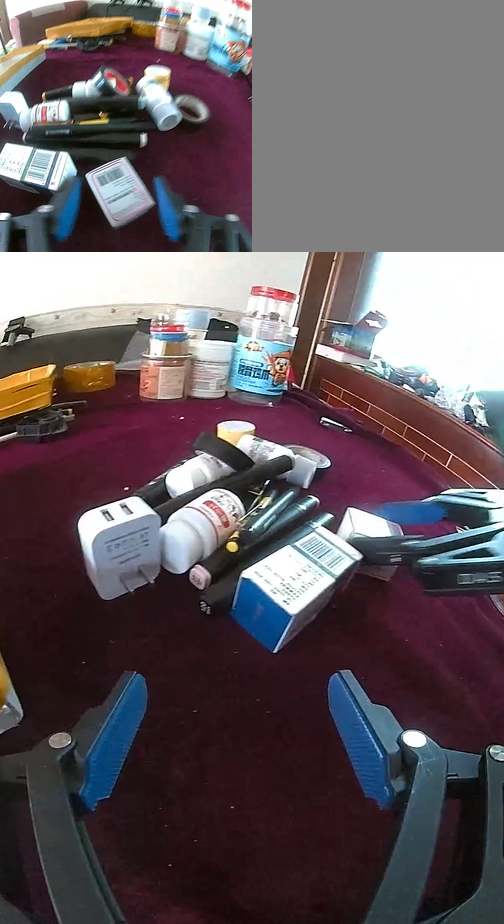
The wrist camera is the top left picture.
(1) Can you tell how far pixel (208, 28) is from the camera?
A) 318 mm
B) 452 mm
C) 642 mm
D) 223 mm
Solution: A
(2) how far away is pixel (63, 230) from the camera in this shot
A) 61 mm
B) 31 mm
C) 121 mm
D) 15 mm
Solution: A
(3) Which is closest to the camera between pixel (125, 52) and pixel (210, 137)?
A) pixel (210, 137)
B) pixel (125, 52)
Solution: A
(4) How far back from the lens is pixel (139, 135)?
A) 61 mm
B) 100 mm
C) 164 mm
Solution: C
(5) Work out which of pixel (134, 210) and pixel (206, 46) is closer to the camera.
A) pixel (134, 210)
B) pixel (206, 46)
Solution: A
